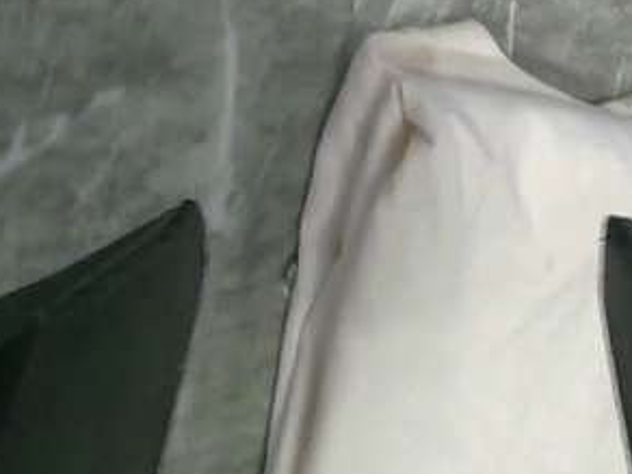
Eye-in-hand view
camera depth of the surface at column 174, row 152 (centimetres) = 23.2
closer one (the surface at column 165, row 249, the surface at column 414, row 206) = surface at column 165, row 249
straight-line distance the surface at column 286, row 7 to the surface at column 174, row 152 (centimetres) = 5.0
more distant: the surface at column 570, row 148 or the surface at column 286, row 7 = surface at column 570, row 148
